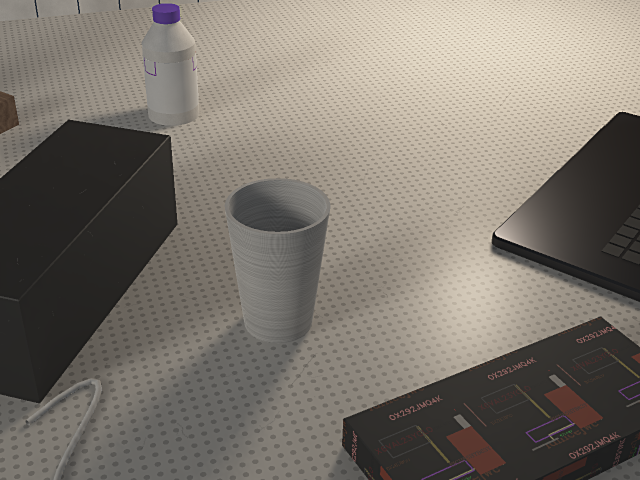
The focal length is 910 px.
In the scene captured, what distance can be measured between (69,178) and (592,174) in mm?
530

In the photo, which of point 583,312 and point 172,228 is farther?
point 172,228

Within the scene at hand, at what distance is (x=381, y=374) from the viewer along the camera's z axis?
70.3 cm

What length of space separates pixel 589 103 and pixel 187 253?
0.566 metres

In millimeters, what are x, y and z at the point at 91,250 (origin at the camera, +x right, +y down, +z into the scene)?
(-178, 8, 705)

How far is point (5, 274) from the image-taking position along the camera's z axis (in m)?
0.638

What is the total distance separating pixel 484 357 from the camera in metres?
0.722

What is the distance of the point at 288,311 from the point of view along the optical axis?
71.0cm

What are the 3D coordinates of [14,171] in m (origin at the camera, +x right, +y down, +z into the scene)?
(-0.255, -0.057, 0.757)

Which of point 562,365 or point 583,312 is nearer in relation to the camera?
point 562,365

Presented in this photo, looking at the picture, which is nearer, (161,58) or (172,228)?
(172,228)

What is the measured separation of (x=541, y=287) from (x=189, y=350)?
1.028ft

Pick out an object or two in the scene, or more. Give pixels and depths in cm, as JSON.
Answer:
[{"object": "bottle", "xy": [170, 69], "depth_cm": 100.5}]

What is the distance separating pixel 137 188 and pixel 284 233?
174 millimetres

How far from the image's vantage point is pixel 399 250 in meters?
0.844

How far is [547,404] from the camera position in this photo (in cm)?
64.0

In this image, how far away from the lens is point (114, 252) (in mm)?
746

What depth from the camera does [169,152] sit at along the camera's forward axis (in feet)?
2.696
